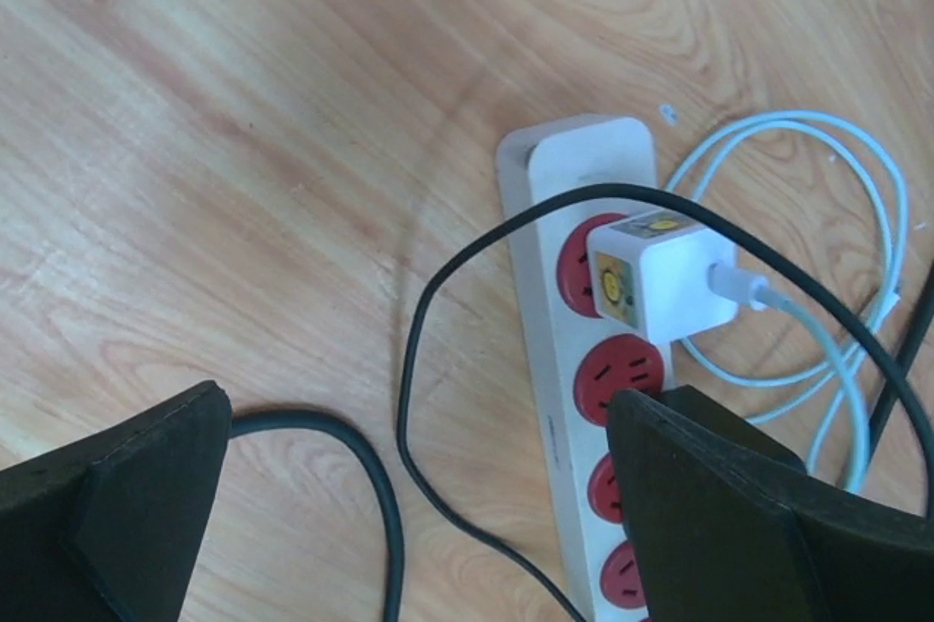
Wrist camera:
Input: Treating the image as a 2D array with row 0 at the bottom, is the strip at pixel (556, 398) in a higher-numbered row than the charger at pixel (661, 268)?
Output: No
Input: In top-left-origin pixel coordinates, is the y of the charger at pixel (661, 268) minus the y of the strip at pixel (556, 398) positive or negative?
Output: Negative
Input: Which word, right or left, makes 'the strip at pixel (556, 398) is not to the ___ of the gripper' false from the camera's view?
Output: Right
